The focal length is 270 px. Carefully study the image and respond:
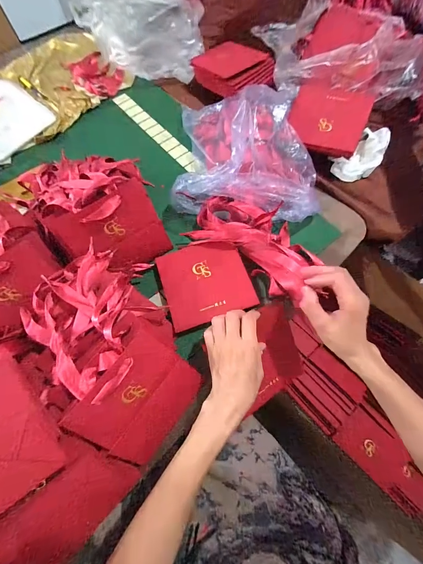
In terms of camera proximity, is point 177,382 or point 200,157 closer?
point 177,382

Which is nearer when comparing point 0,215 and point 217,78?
point 0,215

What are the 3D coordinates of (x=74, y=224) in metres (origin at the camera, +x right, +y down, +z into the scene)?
(-0.200, -0.084, 0.389)

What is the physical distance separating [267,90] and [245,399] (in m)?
0.557

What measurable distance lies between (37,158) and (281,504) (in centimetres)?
81.4

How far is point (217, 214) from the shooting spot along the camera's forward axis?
0.484 metres

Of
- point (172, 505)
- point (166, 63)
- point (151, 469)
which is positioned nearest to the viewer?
point (172, 505)

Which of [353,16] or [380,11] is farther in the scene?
[380,11]

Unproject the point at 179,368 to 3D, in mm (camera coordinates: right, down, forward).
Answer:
(-45, 123, 379)

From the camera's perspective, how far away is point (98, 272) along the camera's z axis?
1.329ft

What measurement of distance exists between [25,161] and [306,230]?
2.043 ft

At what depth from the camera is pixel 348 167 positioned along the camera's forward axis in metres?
0.539

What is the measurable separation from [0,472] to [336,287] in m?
0.446

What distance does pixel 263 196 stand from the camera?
1.432ft

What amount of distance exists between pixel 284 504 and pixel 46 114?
0.928 metres

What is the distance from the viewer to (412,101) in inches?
22.60

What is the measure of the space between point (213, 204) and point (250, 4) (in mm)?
640

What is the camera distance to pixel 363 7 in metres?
0.724

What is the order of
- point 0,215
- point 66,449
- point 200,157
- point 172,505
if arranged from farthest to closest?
point 200,157 → point 0,215 → point 66,449 → point 172,505

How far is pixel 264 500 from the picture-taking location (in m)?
0.417

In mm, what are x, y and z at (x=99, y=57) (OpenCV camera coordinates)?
(-299, -597, 710)

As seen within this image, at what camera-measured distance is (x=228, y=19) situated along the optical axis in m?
0.718

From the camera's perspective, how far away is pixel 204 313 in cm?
42.3
